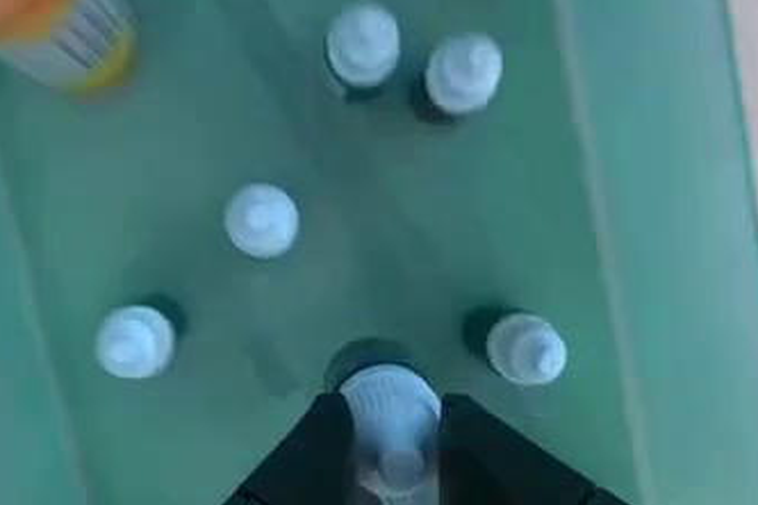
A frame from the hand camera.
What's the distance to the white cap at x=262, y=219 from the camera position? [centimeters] roughly 18 centimeters
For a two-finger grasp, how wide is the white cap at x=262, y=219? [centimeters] roughly 2 centimeters
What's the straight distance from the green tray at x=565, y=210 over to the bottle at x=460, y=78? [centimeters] roughly 7 centimeters
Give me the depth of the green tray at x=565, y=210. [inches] roughly 9 inches
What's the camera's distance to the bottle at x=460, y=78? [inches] roughly 7 inches
